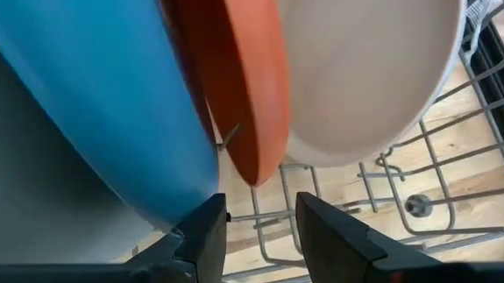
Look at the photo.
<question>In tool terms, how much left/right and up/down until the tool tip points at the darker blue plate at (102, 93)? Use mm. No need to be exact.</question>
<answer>42 millimetres left / 46 millimetres up</answer>
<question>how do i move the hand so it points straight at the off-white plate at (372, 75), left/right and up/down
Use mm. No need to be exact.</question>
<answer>91 millimetres right / 41 millimetres up</answer>
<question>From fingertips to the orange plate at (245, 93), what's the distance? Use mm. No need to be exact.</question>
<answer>46 millimetres</answer>
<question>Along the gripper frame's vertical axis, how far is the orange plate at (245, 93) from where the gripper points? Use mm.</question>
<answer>40 millimetres up</answer>
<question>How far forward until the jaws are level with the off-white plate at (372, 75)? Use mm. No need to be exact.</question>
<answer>119 millimetres</answer>
